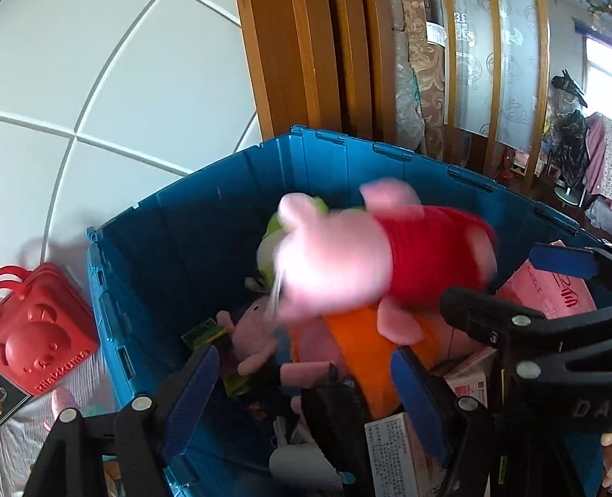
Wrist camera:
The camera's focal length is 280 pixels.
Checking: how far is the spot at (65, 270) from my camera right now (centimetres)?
Somewhere near 48.7 cm.

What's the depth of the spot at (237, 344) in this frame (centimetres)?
Roughly 32.1 cm from the viewpoint.

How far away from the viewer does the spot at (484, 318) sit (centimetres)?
The spot at (484, 318) sits about 8.9 cm away.

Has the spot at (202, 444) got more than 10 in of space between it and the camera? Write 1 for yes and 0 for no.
0

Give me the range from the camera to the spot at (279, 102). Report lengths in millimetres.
614 mm, roughly.

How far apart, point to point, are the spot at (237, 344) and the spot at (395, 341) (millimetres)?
207 mm or so.

